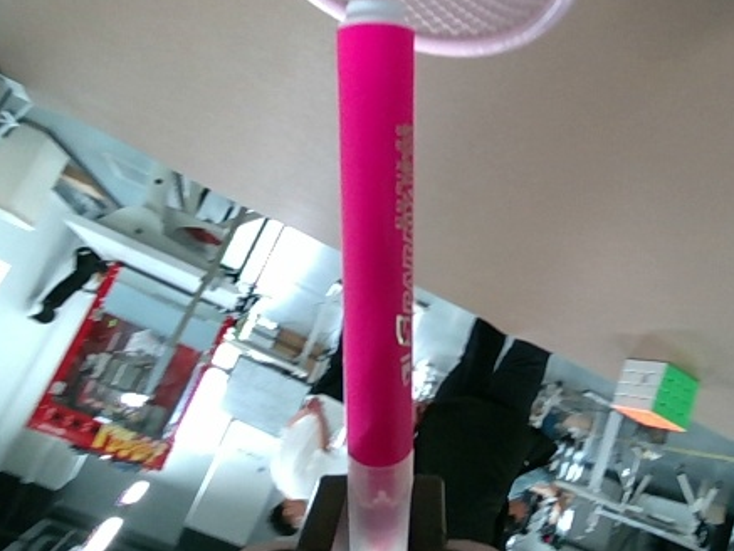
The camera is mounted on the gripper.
closer to camera: the pink cup near 514,2 or the pink marker near 380,244?
pink marker
Tell me how far into the scene point 477,190 sits, measured from the camera. (Unit: centimeters) A rough figure will do. Number only.
48
From the camera, how far is point 476,214? (Unit: centimeters) A rough figure will do. Number only.
52
Now determine: point 217,81 or point 397,222, which is farther from the camera?
point 217,81
i need the depth for point 716,362
(Unit: centimeters) A rough figure will do. Number only.
63
